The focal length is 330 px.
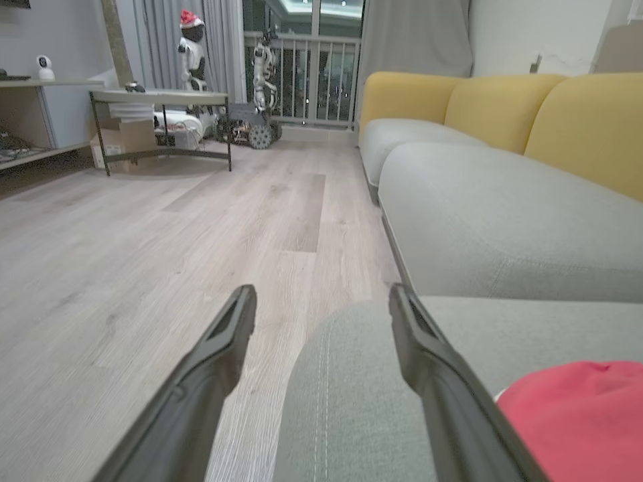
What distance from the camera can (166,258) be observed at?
3.650ft

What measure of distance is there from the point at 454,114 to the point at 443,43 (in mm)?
1099

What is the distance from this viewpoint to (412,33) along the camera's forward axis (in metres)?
2.974

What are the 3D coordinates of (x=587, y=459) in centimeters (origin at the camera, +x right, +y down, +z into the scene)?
(11.0, 9.0, 13.5)

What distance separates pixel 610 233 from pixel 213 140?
124.60 inches

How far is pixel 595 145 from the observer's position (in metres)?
1.030

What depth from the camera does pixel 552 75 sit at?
4.622 feet

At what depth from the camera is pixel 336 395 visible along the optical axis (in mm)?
268

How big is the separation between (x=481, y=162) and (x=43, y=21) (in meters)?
2.592

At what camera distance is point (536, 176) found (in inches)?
36.67

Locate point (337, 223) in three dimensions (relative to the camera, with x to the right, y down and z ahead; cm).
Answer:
(7.4, -7.6, 148.1)

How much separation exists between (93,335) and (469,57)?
3.358 metres

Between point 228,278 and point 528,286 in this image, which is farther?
point 228,278

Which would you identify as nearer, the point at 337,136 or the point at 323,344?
the point at 323,344

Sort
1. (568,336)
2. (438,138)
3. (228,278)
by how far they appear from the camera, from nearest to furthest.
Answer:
(568,336) → (228,278) → (438,138)

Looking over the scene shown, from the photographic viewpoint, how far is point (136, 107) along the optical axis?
2.031m

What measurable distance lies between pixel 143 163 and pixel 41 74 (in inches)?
28.24

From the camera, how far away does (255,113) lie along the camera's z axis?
292.5 cm

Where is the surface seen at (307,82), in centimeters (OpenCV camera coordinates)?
(-14.1, -164.5, 348.0)

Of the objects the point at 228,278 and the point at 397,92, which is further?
the point at 397,92

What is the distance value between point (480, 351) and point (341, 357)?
0.123 meters

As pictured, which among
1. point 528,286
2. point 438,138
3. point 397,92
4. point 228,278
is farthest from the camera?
point 397,92

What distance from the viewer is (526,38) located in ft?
6.618
